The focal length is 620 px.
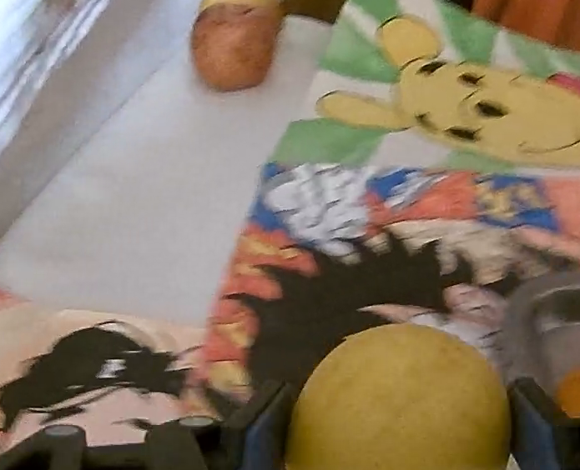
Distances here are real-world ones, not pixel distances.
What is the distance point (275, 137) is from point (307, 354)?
17.9 centimetres

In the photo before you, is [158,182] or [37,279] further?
[158,182]

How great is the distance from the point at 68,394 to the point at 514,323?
0.625 feet

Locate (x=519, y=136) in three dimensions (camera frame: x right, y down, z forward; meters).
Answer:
(0.155, -0.068, 0.397)

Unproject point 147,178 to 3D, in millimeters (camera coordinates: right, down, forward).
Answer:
(-83, -32, 351)

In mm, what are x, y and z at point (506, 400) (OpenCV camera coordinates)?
(49, 38, 132)

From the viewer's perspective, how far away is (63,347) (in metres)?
0.25

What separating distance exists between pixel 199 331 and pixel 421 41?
0.33 metres

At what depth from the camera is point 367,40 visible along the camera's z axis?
0.47 metres

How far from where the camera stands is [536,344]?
0.25m

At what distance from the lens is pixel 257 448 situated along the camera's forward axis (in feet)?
0.38

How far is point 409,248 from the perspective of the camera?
1.007 ft

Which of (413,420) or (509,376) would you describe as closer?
(413,420)

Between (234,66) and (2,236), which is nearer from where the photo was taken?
(2,236)

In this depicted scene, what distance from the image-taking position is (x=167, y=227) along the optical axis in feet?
1.05

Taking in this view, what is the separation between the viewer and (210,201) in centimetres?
33.7

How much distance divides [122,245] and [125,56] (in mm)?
161

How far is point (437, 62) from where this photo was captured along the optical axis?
0.47 meters

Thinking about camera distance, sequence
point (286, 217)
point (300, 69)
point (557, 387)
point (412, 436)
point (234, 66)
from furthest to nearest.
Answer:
point (300, 69) > point (234, 66) > point (286, 217) > point (557, 387) > point (412, 436)

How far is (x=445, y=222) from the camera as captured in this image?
0.32m

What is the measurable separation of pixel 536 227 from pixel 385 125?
0.14m

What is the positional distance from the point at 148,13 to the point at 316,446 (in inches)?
14.62

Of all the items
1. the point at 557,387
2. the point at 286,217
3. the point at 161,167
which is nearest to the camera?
the point at 557,387
